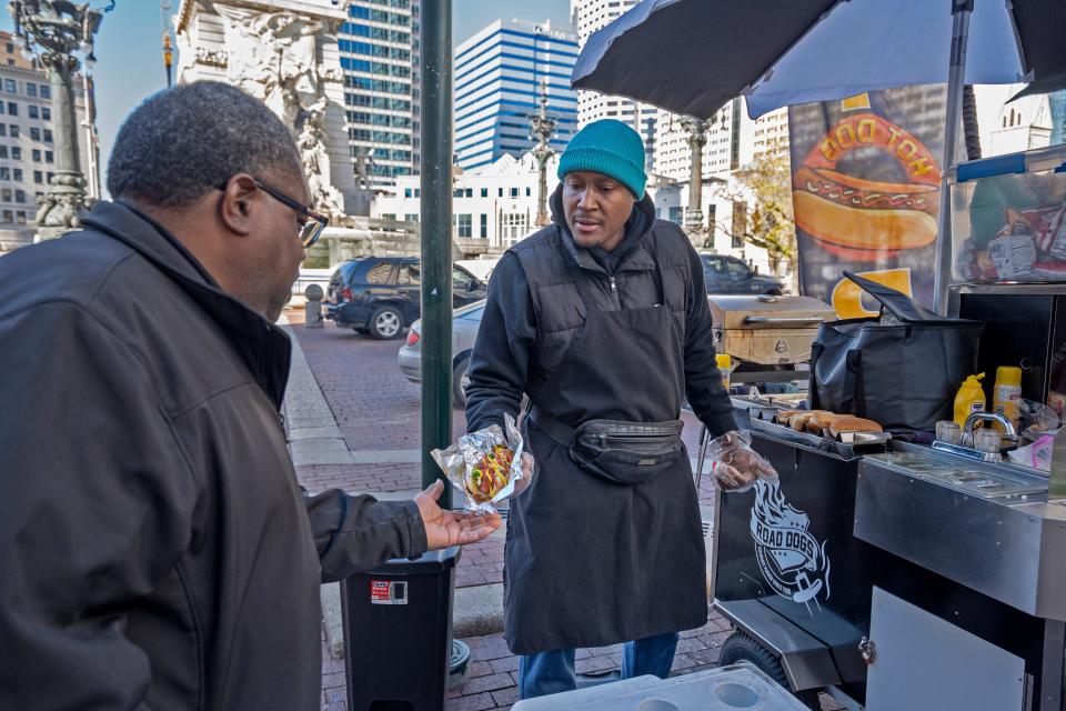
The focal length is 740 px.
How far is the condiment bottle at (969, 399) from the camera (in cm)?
264.3
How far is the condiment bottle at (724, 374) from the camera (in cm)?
486.5
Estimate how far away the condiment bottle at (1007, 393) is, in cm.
266.2
